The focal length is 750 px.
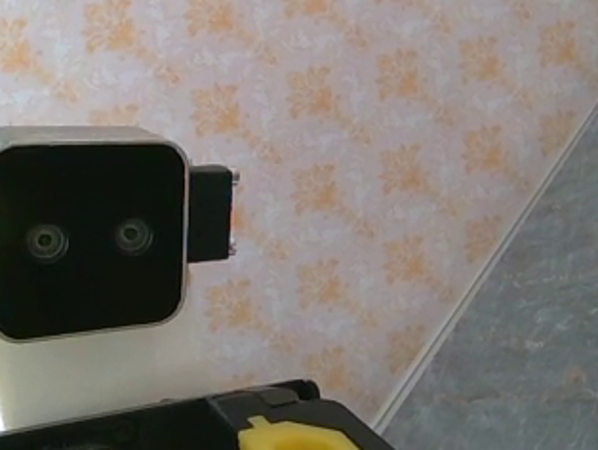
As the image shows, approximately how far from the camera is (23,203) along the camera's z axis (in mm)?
148

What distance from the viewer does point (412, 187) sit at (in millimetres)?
767

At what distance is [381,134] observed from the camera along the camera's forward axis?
2.466ft

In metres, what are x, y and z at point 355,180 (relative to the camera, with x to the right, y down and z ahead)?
(0.056, -0.045, 0.749)

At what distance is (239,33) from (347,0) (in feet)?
0.374

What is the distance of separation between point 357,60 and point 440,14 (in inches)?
4.03

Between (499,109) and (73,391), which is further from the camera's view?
(499,109)

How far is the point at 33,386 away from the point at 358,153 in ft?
2.009

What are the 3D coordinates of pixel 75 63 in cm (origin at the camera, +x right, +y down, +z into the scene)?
(-20.1, -14.5, 66.6)

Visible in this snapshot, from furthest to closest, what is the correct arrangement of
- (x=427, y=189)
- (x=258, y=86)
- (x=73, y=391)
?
(x=427, y=189)
(x=258, y=86)
(x=73, y=391)

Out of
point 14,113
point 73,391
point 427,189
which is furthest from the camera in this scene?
point 427,189

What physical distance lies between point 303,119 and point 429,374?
26.9 centimetres

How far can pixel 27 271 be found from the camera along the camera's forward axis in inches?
5.95

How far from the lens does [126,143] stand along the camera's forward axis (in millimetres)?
156

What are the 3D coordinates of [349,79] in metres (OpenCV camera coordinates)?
(0.050, -0.144, 0.737)

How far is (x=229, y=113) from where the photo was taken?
70.8 cm

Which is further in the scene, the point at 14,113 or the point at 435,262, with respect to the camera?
the point at 435,262

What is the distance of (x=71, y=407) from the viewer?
160 mm

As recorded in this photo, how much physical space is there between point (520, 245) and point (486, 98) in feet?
0.595

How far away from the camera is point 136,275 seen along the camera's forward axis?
0.534 ft

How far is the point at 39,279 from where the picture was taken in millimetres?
153

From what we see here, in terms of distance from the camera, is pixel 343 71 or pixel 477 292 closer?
pixel 477 292

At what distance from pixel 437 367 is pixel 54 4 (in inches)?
18.47
